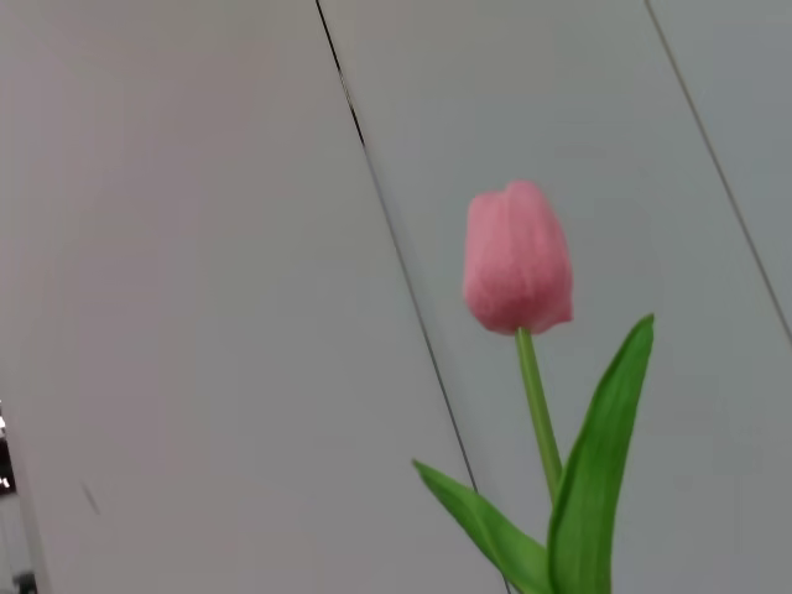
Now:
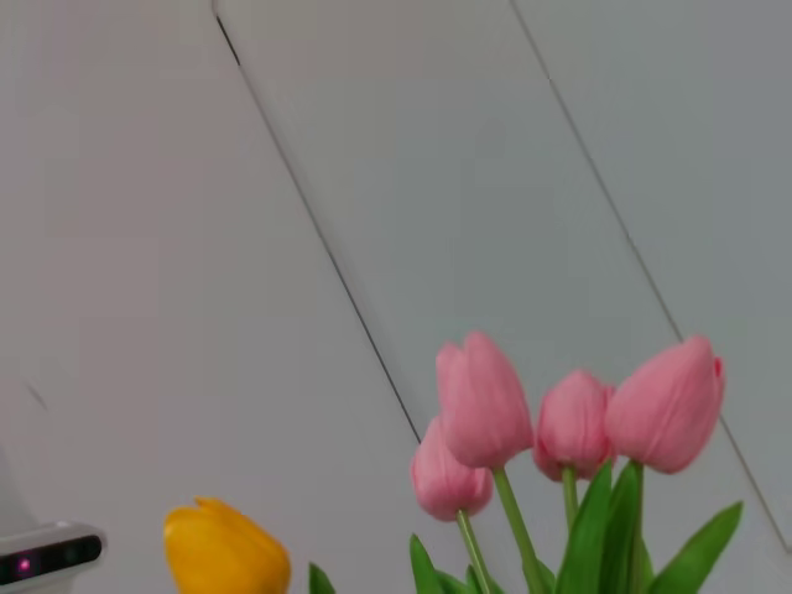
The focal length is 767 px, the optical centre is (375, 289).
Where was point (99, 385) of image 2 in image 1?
[161, 512]
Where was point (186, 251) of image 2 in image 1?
[281, 368]
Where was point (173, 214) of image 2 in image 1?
[274, 323]
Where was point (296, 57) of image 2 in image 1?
[437, 160]
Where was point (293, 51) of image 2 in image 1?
[435, 153]
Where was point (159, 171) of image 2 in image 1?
[265, 272]
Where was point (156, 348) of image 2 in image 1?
[230, 478]
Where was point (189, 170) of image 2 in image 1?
[299, 275]
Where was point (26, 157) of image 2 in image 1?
[125, 241]
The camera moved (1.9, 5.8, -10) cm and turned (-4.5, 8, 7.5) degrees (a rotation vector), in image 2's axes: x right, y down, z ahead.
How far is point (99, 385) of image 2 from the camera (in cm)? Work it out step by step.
Same point in image 1: (161, 512)
Lens distortion: small
With the camera's turn undone = (161, 512) rotated by (4.5, -8, -7.5) degrees = (75, 491)
Parallax in y = 491 - 385 = 106 px
Pixels from centre = 491 - 289 = 202 px
Depth = (focal length * move down - pixels from centre * move ahead) / parallax = (767 * 5.8 - 202 * (-10)) / 106 = (4448.6 - (-2020)) / 106 = 6468.6 / 106 = 61.0 cm
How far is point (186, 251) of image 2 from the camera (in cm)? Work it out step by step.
Same point in image 1: (281, 368)
Lens distortion: small
With the camera's turn undone = (281, 368) rotated by (4.5, -8, -7.5) degrees = (178, 328)
Parallax in y = 328 - 251 = 77 px
Pixels from centre = 328 - 289 = 39 px
Depth = (focal length * move down - pixels from centre * move ahead) / parallax = (767 * 5.8 - 39 * (-10)) / 77 = (4448.6 - (-390)) / 77 = 4838.6 / 77 = 62.8 cm
